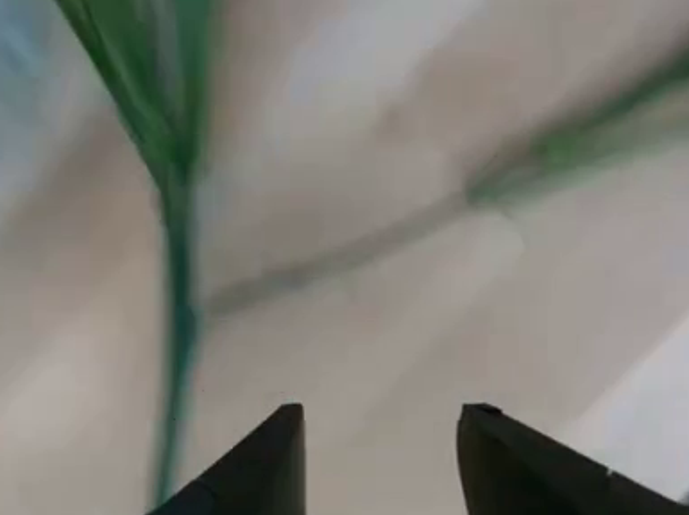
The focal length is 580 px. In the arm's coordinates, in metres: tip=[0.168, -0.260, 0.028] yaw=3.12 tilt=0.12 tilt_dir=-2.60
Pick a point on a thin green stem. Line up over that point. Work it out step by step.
Thin green stem: at (178, 279)
Going straight down, the gripper lands at: (350, 354)
Offset right in the image ≈ -0.041 m
Offset up in the image ≈ 0.020 m
Image right, in the arm's axes = (cos(yaw), sin(yaw)) = (cos(3.12), sin(3.12)) = (-1.000, 0.022)
Image up, in the arm's axes = (-sin(yaw), cos(yaw)) = (-0.022, -1.000)
Move = offset right × image right + offset up × image up = -0.041 × (-1.000, 0.022) + 0.020 × (-0.022, -1.000) = (0.041, -0.021) m
New position = tip + move = (0.168, -0.260) + (0.041, -0.021) = (0.209, -0.281) m
Length of the move = √(0.041² + (-0.021)²) = 0.046 m
Already lined up (within 0.02 m)? 0.046 ≥ 0.02, so no
